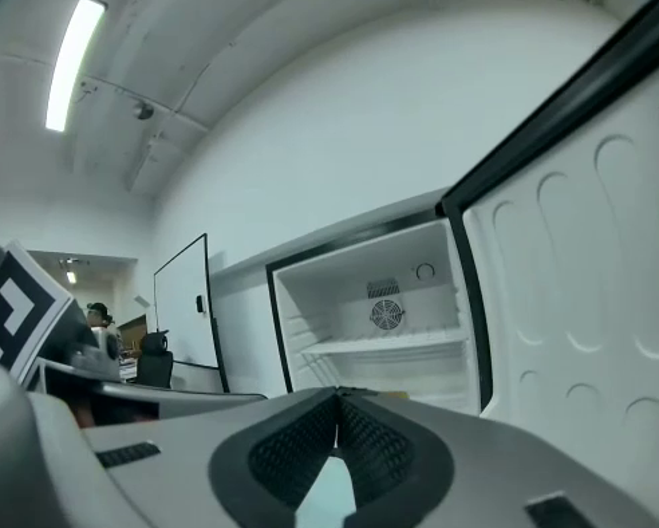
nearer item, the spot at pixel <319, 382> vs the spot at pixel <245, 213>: spot at pixel <319, 382>
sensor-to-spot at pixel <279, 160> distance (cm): 121
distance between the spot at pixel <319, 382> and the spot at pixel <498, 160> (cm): 55
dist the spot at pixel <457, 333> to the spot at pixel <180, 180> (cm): 297
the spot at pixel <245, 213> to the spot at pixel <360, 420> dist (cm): 142
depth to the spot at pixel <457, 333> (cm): 31
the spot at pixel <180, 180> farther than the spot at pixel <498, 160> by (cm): 196
